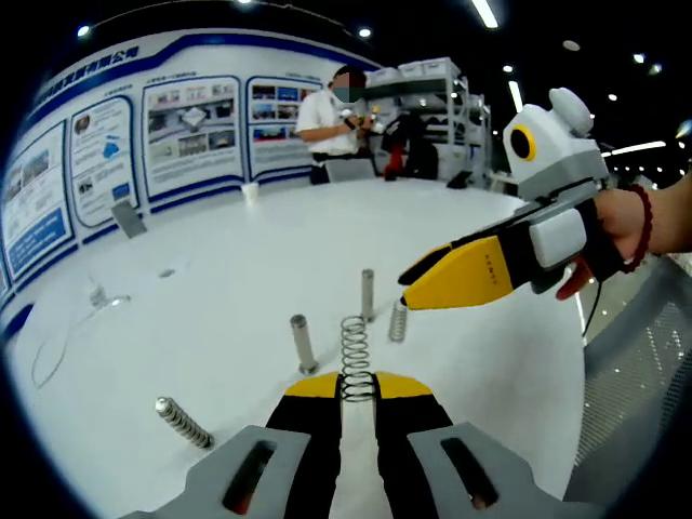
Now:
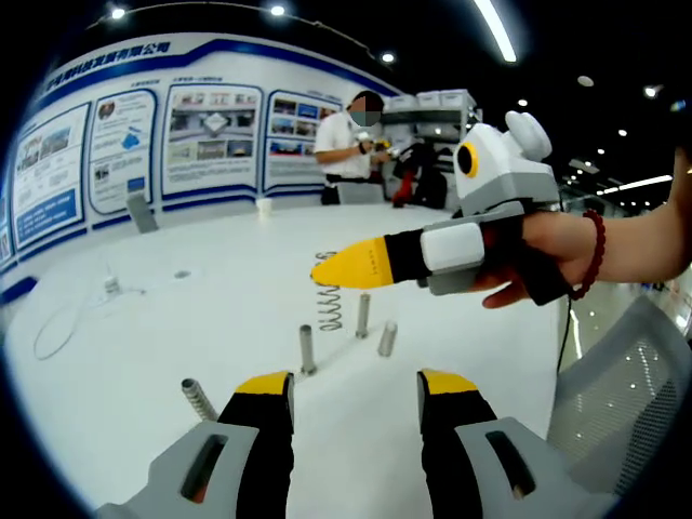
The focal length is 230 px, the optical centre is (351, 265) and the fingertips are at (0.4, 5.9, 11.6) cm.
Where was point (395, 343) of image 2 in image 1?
[406, 325]
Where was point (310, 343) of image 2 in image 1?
[306, 335]
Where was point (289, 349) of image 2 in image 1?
[284, 345]
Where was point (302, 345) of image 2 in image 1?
[296, 339]
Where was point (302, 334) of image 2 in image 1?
[294, 327]
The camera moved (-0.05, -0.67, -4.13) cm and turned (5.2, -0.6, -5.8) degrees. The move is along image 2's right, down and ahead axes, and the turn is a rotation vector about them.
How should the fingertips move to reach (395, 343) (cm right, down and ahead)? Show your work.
In image 1: (406, 325)
Lens distortion: too large to triangulate
Depth by eye: about 26.7 cm
Right of the camera: about 5.4 cm
Down from the camera: about 9.6 cm
From the fingertips = (right, down, depth) - fingertips = (5.4, 9.6, 26.7) - (0.4, 5.9, 11.6) = (5.0, 3.7, 15.1) cm
If I closed now, would that point be between the fingertips? no
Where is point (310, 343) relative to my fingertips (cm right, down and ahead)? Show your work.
In image 1: (306, 335)
Lens distortion: too large to triangulate
Depth by eye: about 20.0 cm
Right of the camera: about -3.7 cm
Down from the camera: about 7.2 cm
From the fingertips = (right, down, depth) - fingertips = (-3.7, 7.2, 20.0) - (0.4, 5.9, 11.6) = (-4.1, 1.3, 8.4) cm
If I closed now, would that point be between the fingertips? no
